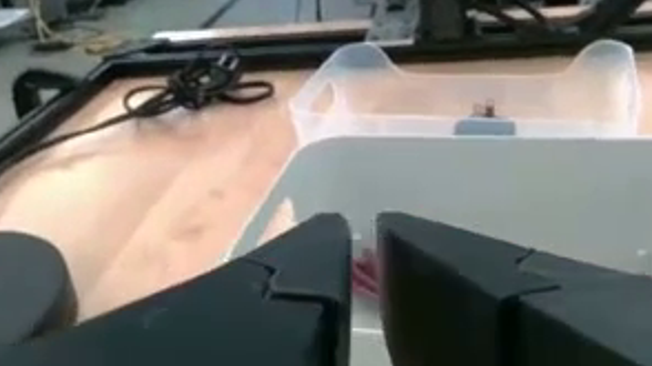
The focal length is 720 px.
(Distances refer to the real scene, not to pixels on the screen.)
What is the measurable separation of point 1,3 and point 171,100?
4.077 metres

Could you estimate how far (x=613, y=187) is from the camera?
0.360m

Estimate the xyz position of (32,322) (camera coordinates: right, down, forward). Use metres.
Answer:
(-0.147, 0.070, 0.359)

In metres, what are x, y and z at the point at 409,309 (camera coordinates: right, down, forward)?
(0.010, 0.016, 0.093)

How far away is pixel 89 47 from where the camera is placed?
3.574m

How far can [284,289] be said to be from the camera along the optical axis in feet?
0.233

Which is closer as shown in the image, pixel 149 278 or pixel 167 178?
pixel 149 278

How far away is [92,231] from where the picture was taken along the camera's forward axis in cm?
48.7

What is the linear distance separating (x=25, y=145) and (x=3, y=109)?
2.788 m

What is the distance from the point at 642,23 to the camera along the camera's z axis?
726mm

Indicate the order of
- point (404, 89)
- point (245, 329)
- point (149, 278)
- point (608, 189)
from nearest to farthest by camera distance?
1. point (245, 329)
2. point (608, 189)
3. point (149, 278)
4. point (404, 89)

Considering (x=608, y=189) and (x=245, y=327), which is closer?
(x=245, y=327)

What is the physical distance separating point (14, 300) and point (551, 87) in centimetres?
45.5

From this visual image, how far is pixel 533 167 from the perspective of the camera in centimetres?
36.6

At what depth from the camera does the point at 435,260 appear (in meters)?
0.084

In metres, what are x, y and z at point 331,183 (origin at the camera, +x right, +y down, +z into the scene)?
(0.002, -0.001, 0.386)

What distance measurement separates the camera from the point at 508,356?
0.232ft

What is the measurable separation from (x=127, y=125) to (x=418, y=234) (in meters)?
0.591

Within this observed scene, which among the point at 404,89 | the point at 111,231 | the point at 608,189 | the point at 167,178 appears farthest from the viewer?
the point at 404,89

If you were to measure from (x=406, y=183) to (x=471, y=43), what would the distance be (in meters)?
0.366

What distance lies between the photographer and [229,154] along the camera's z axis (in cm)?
57.5

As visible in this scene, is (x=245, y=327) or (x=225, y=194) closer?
(x=245, y=327)

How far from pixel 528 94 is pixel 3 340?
447 millimetres
